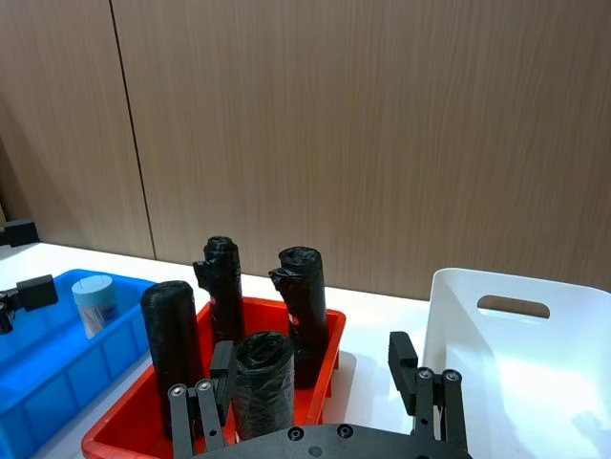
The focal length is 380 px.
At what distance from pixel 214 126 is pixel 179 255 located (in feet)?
0.873

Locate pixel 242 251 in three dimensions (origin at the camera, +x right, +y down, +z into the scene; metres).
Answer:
(-0.112, 0.040, 0.685)

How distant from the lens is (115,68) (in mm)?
626

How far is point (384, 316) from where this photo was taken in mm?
574

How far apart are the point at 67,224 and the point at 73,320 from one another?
1.063ft

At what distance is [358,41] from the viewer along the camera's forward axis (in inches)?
19.86

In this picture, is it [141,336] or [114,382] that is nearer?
[114,382]

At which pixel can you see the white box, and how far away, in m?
(535,382), 0.432 m

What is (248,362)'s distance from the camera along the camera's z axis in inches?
9.67

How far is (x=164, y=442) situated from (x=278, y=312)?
0.183 m

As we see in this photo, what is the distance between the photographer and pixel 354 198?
1.919ft

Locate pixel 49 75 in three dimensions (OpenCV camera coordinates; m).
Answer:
(-0.455, -0.277, 0.667)

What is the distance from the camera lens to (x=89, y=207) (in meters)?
0.757

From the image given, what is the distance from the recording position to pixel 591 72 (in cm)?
43.7

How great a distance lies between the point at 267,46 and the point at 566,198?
461 mm

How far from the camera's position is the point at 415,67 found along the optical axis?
0.494 metres

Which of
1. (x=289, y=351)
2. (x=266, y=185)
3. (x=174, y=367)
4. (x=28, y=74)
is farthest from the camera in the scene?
(x=28, y=74)

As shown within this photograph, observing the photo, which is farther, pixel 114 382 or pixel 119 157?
pixel 119 157
